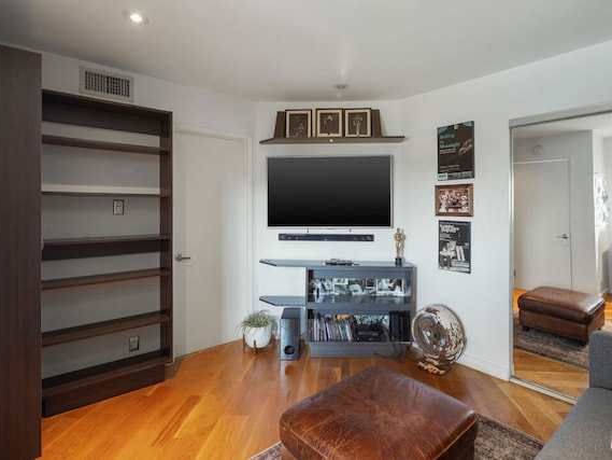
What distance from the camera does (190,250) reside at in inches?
128

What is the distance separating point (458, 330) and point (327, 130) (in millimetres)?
2169

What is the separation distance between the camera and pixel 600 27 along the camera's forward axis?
1966 millimetres

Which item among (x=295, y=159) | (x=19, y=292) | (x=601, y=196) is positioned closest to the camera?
(x=19, y=292)

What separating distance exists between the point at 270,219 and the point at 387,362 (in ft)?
5.81

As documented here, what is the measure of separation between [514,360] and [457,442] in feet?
5.36

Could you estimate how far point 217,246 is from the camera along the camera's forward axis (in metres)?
3.41

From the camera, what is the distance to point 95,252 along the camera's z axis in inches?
106

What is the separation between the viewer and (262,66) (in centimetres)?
265

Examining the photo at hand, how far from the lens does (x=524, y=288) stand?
8.74ft

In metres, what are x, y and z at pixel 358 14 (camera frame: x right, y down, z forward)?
(0.30, -1.23, 1.92)

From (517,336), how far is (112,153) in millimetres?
3617

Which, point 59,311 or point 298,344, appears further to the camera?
point 298,344

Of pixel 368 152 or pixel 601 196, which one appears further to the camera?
pixel 368 152

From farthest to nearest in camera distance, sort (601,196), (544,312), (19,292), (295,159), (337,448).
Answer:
(295,159) → (544,312) → (601,196) → (19,292) → (337,448)

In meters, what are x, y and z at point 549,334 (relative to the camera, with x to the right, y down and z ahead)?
(1.98, 0.85, 2.66)

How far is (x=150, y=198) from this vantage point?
2.93m

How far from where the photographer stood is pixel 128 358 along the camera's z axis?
2836mm

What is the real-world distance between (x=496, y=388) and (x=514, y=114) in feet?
6.96

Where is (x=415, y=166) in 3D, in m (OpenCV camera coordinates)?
(1.08, -0.62, 3.26)

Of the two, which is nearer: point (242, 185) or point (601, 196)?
point (601, 196)

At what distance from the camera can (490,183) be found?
2.72 m

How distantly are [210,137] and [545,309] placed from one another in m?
3.32
